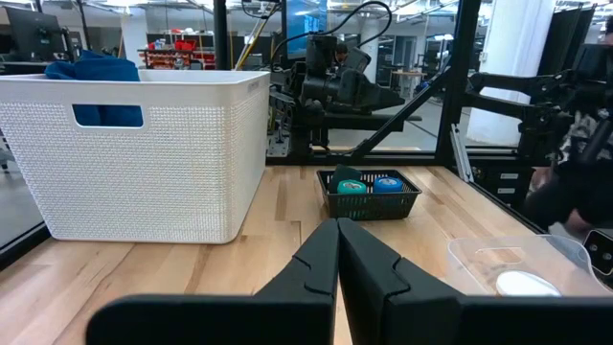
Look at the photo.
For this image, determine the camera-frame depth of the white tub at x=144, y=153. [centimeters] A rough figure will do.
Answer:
Roughly 39 cm from the viewpoint.
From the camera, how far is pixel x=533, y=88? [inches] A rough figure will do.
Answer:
Depth: 31 in.
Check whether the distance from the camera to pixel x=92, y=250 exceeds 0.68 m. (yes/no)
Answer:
no
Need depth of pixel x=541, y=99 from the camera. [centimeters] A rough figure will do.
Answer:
78 cm, roughly.
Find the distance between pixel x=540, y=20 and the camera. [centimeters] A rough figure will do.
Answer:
Depth: 324 cm.
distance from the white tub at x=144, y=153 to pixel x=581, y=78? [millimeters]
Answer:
approx 921 mm
